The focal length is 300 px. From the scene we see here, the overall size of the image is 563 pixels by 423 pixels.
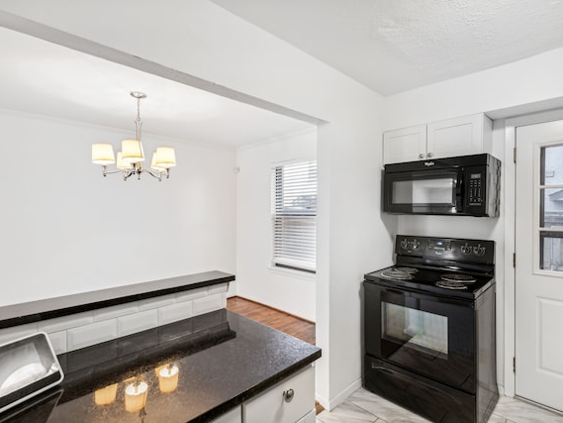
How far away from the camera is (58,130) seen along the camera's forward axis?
3.58 metres

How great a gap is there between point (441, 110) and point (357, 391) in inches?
90.8

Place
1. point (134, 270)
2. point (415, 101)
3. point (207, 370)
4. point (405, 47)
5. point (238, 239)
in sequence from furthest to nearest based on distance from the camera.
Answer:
point (238, 239) > point (134, 270) > point (415, 101) > point (405, 47) > point (207, 370)

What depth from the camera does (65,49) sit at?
2.05 meters

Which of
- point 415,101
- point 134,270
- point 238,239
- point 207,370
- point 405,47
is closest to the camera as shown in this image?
point 207,370

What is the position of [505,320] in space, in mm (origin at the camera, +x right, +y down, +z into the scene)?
(1728, 841, 2303)

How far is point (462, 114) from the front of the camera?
223 centimetres

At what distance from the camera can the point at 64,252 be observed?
3.62m

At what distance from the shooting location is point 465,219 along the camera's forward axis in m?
2.45

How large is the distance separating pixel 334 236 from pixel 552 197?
1555 millimetres

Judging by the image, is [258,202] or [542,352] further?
[258,202]

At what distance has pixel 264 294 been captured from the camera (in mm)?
4744

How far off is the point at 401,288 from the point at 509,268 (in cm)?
90

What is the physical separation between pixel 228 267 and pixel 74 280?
2141 millimetres

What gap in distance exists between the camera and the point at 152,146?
170 inches

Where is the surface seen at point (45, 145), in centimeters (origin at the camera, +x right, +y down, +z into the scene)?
(-265, -74, 350)

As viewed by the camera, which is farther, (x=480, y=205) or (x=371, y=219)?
(x=371, y=219)

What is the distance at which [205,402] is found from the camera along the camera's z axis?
0.85 meters

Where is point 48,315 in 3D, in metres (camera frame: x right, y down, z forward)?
(-0.85, 0.38, 1.13)

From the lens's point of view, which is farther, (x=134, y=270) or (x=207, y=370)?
(x=134, y=270)

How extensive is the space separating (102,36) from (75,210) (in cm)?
314

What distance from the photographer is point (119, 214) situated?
13.2 feet

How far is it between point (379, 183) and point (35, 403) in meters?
2.48
